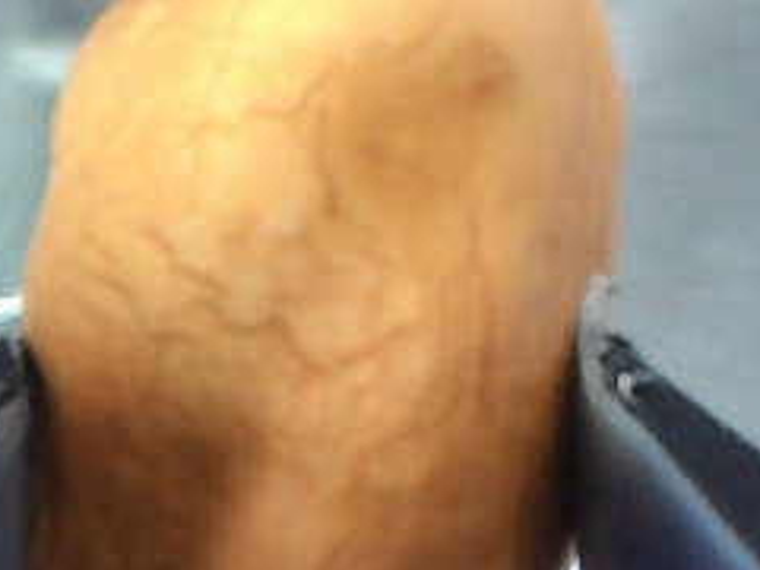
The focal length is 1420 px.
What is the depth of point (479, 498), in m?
0.110
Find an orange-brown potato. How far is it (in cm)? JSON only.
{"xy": [327, 223], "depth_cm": 10.8}
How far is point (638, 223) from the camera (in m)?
0.477
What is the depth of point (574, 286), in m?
0.122
